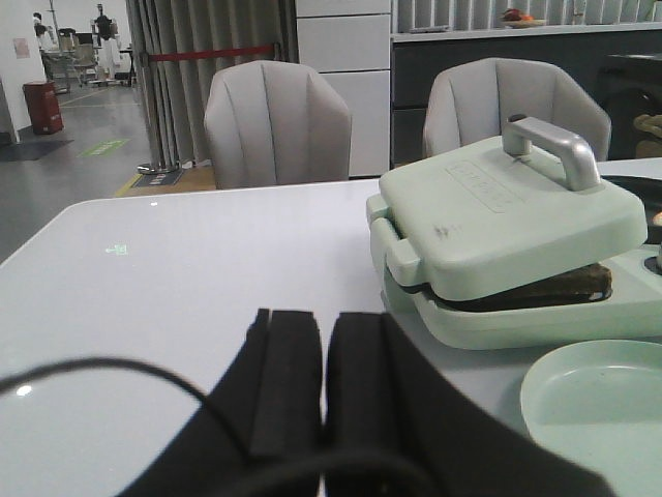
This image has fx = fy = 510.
measured depth of the spot at [322, 150]: 172.7 centimeters
the spot at [299, 426] depth (from camera): 7.8 centimeters
the spot at [17, 371] distance to camera: 43.2 centimeters
